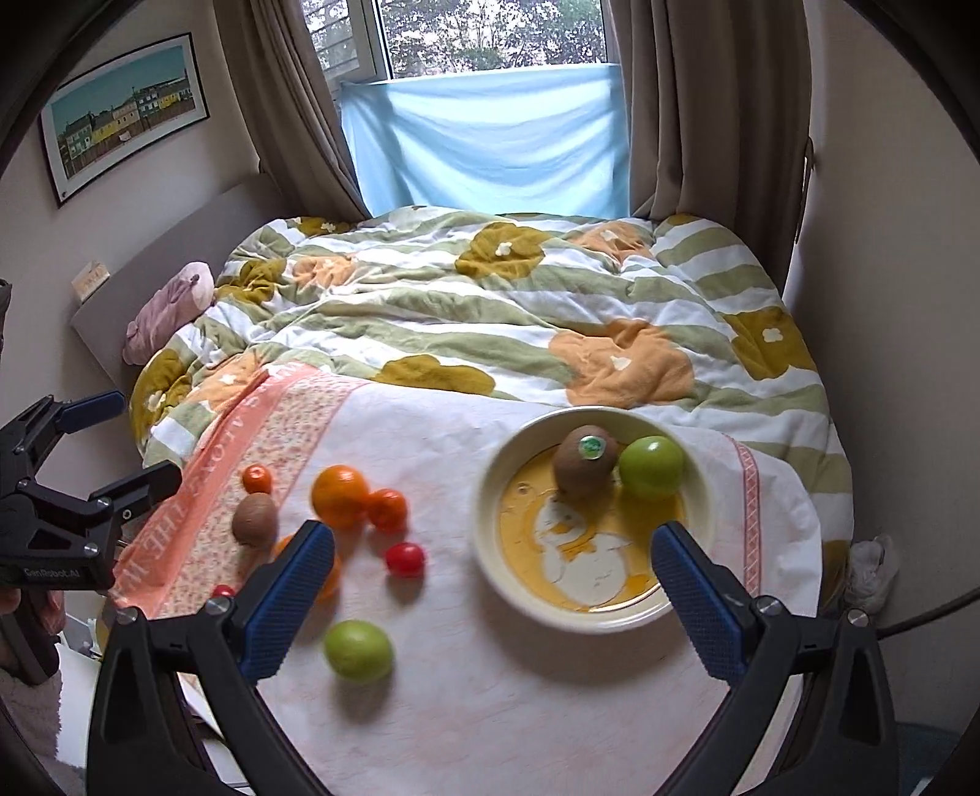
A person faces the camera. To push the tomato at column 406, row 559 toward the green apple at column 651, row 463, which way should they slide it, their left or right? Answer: Left.
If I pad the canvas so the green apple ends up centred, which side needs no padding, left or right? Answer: Left.
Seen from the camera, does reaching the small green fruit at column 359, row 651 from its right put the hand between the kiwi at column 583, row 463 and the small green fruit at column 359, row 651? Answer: Yes.
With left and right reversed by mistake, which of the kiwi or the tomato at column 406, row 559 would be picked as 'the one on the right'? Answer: The tomato.
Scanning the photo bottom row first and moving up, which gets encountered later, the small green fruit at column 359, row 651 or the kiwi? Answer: The kiwi.
